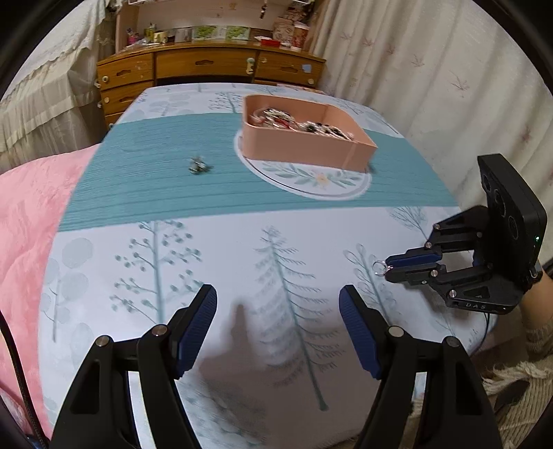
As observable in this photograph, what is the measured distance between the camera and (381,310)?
0.17 meters

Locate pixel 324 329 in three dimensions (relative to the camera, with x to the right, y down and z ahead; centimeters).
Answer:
(3.8, 7.4, 15.1)

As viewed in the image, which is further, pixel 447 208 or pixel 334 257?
pixel 447 208

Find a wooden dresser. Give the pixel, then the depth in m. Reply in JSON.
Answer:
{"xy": [207, 67], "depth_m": 0.738}

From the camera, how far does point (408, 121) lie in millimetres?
492

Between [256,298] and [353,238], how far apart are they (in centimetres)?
11.8

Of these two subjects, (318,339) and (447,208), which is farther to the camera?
(447,208)

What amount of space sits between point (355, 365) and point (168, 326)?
14.0cm

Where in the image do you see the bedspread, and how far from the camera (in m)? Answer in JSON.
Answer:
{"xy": [242, 262], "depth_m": 0.171}

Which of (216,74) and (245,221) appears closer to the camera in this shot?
(245,221)

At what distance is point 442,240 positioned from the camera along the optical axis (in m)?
0.16

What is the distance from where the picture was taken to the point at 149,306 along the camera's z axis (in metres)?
0.13

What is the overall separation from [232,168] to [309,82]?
1.00 m

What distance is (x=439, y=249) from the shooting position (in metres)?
0.16

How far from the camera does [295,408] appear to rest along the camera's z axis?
11.2 cm

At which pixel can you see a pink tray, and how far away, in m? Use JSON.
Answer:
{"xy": [304, 146], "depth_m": 0.242}

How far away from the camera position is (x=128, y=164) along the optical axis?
0.21 metres

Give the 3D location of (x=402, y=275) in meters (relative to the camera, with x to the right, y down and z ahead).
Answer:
(0.121, 0.039, 0.173)

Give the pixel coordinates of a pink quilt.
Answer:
(31, 221)

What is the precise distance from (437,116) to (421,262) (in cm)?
48.7

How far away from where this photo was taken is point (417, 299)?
18.1cm
